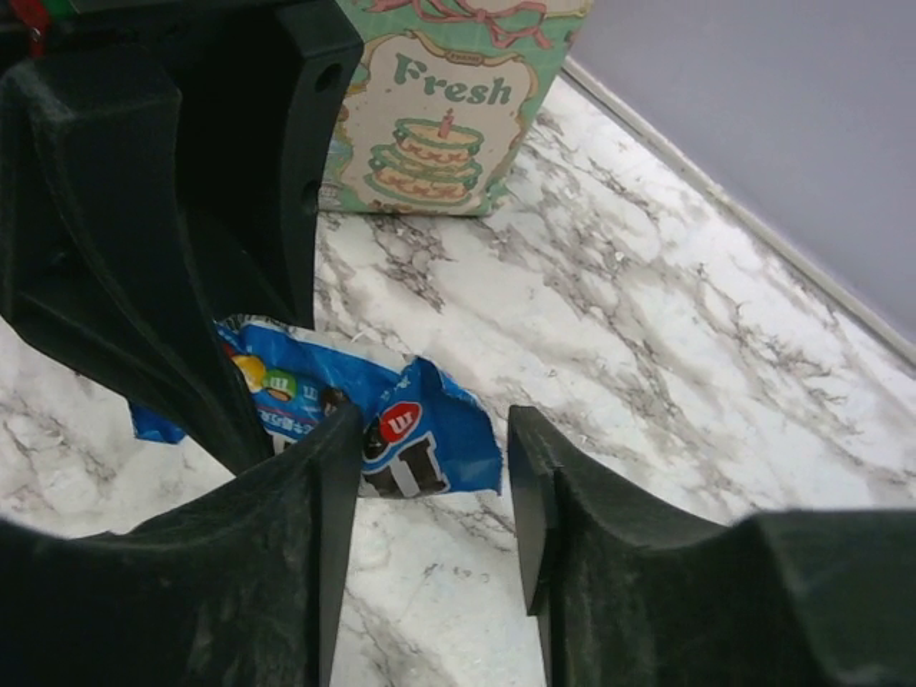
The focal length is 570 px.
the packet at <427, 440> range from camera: 0.150 metres
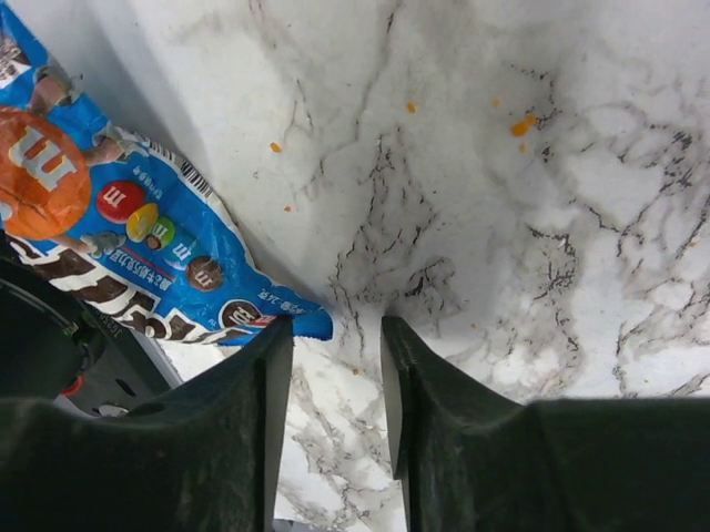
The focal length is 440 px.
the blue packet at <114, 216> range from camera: 0.108 metres
